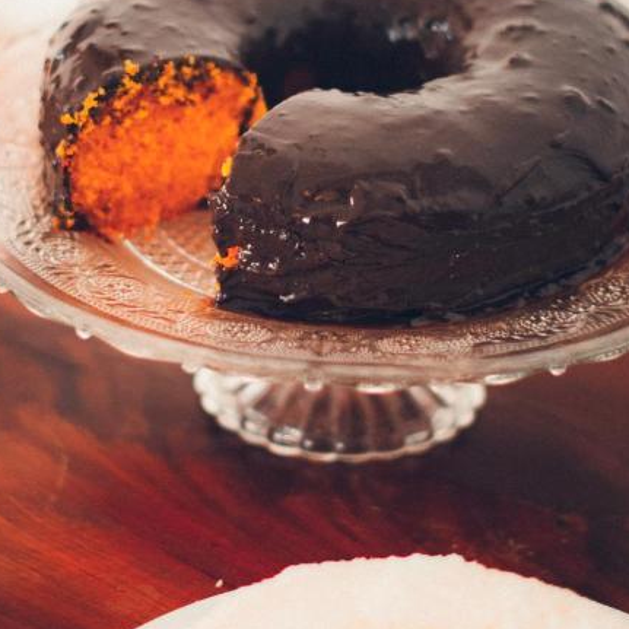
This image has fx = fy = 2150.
the cake hole @ (356,54)–the chocolate glazed bundt cake @ (356,121) distance (inches) = 4.1
the cake stand base range from camera (inches) = 32.9
depth at the cake hole @ (356,54) (inches) = 35.4
Euclidean the orange cake crumb @ (155,143)–the cake stand base @ (339,415) (inches) = 5.4
depth to the spot at (37,578) (inches) = 29.2
